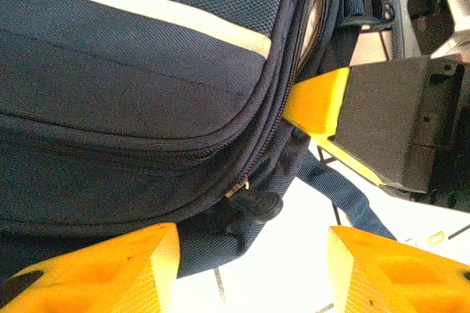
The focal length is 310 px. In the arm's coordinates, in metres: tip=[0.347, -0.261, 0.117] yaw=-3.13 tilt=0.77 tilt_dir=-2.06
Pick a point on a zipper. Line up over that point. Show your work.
Zipper: at (244, 202)
Going straight down, the gripper lands at: (202, 223)
Offset right in the picture ≈ 0.014 m
Offset up in the picture ≈ 0.010 m
Picture right, in the arm's axes = (cos(yaw), sin(yaw)) = (cos(-3.13), sin(-3.13)) = (-1.000, -0.012)
Picture up, in the arm's axes = (-sin(yaw), cos(yaw)) = (0.012, -1.000)
Move = offset right · picture right + offset up · picture up = 0.014 · (-1.000, -0.012) + 0.010 · (0.012, -1.000) = (-0.014, -0.010) m
Target = tip + move = (0.347, -0.261) + (-0.014, -0.010) = (0.333, -0.271) m
Length of the move = √((-0.014)² + (-0.010)²) = 0.017 m
Lined up already (within 0.02 m)? 0.017 < 0.02, so yes
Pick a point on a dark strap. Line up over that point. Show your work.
Dark strap: at (327, 181)
Going straight down, the gripper lands at: (202, 223)
Offset right in the picture ≈ 0.108 m
Offset up in the picture ≈ 0.021 m
Picture right, in the arm's axes = (cos(yaw), sin(yaw)) = (cos(-3.13), sin(-3.13)) = (-1.000, -0.012)
Picture up, in the arm's axes = (-sin(yaw), cos(yaw)) = (0.012, -1.000)
Move = offset right · picture right + offset up · picture up = 0.108 · (-1.000, -0.012) + 0.021 · (0.012, -1.000) = (-0.108, -0.022) m
Target = tip + move = (0.347, -0.261) + (-0.108, -0.022) = (0.239, -0.283) m
Length of the move = √((-0.108)² + (-0.022)²) = 0.110 m
Lined up already (within 0.02 m)? 0.110 ≥ 0.02, so no
